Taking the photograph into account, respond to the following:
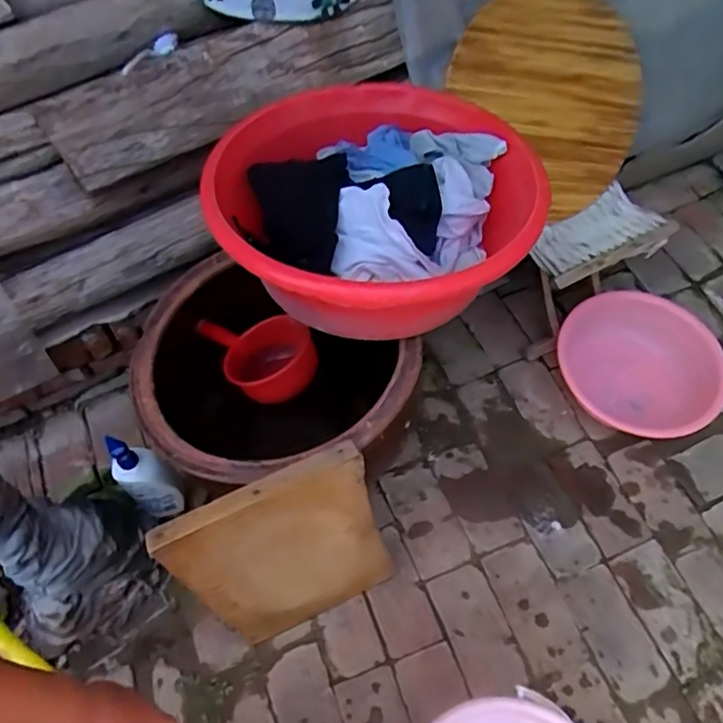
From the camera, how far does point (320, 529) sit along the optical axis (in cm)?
93.9

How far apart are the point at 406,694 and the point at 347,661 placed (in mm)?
127

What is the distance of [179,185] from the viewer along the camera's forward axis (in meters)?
1.206

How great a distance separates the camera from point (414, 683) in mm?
1127

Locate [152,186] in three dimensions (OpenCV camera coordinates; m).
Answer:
(-0.417, -0.350, 1.165)

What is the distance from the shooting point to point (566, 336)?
1387 millimetres

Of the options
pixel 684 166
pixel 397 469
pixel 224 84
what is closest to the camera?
pixel 224 84

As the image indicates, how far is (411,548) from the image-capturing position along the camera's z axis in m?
1.249

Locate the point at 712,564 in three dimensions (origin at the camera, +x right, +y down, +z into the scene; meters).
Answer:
(0.738, 0.428, 1.227)

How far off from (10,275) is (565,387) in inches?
49.82

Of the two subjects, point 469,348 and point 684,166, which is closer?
point 469,348

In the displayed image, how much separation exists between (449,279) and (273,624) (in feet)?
2.481

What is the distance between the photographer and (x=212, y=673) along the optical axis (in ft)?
3.765

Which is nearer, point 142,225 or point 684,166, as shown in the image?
point 142,225

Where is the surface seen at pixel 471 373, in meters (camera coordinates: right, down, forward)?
(0.276, 0.029, 1.464)

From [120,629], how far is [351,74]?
1207 mm

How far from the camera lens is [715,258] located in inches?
64.34

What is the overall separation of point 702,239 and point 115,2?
1.568 metres

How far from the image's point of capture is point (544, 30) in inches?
46.99

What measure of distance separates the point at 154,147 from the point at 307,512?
0.705m

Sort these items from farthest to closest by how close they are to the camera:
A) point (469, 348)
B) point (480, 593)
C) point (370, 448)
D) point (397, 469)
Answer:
point (469, 348) > point (397, 469) > point (480, 593) > point (370, 448)

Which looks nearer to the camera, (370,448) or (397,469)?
(370,448)

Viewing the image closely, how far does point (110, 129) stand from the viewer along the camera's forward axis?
104.3cm
